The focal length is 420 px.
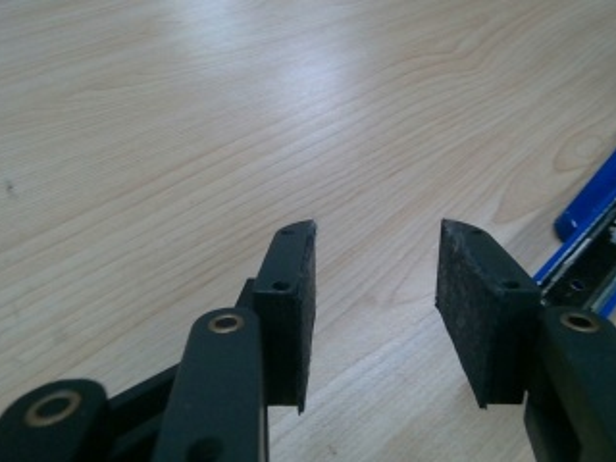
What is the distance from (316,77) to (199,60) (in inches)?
3.37

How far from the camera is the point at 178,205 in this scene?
0.21 metres

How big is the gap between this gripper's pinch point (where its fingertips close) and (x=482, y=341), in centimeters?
4.1

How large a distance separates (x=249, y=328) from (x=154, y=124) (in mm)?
217

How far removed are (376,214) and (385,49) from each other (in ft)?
0.52

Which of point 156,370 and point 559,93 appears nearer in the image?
point 156,370

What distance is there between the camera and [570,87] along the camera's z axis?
0.27 meters

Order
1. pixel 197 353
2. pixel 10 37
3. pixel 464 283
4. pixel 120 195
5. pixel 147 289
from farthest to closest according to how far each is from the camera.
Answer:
pixel 10 37
pixel 120 195
pixel 147 289
pixel 464 283
pixel 197 353

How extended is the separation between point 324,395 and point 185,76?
0.750ft

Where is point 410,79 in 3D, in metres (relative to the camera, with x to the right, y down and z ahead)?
(0.069, -0.101, 0.275)

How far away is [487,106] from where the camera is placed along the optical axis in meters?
0.26

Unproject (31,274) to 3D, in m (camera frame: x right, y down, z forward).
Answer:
(-0.122, 0.019, 0.192)

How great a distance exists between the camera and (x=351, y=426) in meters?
0.15

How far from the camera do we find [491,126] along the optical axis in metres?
0.24

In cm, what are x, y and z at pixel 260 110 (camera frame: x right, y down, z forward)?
(-2.9, -7.4, 26.0)

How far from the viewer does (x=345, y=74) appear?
0.28 metres

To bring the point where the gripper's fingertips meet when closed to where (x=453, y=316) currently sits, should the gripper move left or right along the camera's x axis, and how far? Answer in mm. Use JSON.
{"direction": "right", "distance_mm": 17}

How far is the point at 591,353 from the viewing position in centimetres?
6.0

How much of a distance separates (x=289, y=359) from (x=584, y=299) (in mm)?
106

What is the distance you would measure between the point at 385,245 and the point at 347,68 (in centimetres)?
15.1

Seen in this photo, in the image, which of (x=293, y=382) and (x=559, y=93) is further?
(x=559, y=93)

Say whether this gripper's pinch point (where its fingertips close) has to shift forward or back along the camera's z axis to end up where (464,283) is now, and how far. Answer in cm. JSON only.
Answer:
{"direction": "back", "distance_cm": 2.4}

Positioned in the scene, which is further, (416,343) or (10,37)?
(10,37)

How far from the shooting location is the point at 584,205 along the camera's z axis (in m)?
0.19

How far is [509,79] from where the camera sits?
272 mm

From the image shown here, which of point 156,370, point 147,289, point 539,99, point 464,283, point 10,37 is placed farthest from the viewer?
point 10,37

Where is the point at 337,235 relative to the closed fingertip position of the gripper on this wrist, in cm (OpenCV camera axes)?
(-0.3, 0.0, 8.8)
